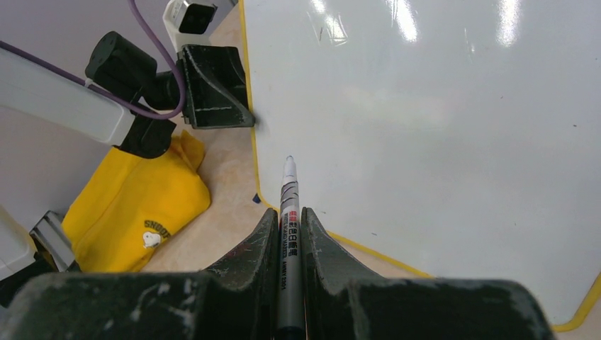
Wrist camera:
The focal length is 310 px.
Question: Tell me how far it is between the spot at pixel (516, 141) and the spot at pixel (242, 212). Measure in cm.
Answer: 36.3cm

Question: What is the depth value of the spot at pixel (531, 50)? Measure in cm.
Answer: 19.4cm

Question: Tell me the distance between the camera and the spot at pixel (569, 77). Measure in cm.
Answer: 18.7cm

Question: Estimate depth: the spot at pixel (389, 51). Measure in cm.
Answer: 24.8cm

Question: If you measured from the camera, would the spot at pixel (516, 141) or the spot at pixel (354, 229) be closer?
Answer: the spot at pixel (516, 141)

